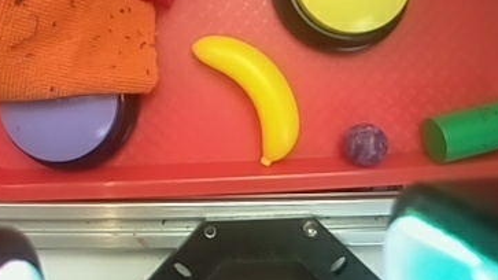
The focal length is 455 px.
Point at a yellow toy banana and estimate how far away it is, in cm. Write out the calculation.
Position in the image: (253, 92)
Opposite edges: (221, 36), (292, 149)
Apparent span = √((292 − 221)² + (149 − 36)²) = 133 px
Actual span ≈ 8.2 cm
Depth = focal length × actual span ÷ apparent span = 455 × 8.2 ÷ 133 = 28.1 cm
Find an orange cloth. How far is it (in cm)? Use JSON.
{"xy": [62, 30], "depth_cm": 23.6}
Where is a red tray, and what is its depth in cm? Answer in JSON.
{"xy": [215, 156], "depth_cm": 29.1}
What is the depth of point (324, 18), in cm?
26.1
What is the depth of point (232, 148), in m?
0.29
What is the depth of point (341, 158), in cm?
29.0
